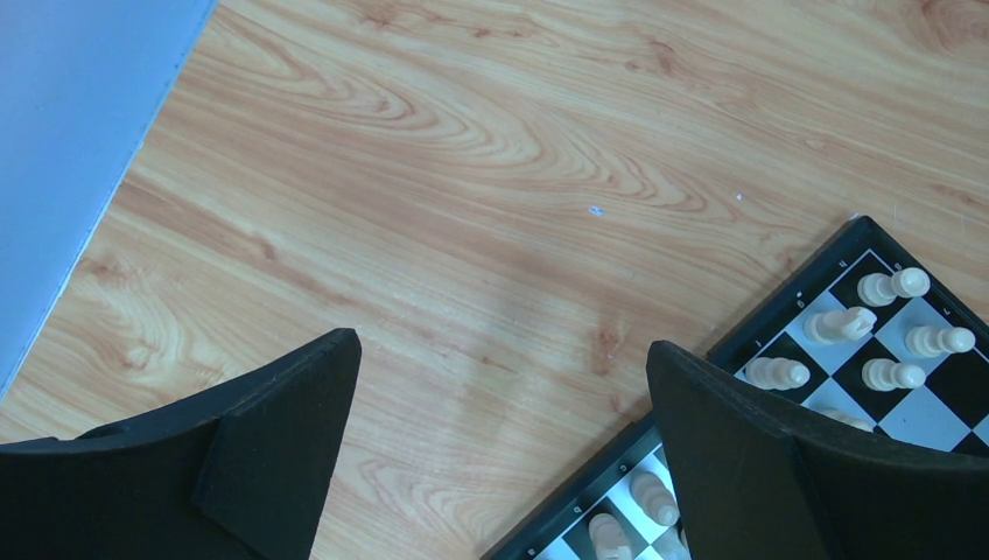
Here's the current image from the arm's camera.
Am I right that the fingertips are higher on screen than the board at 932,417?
Yes.
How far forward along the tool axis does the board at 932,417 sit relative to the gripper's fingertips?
1.2 in.
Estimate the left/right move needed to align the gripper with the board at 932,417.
Right: 8.4 in.
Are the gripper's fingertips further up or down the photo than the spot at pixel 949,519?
Up.
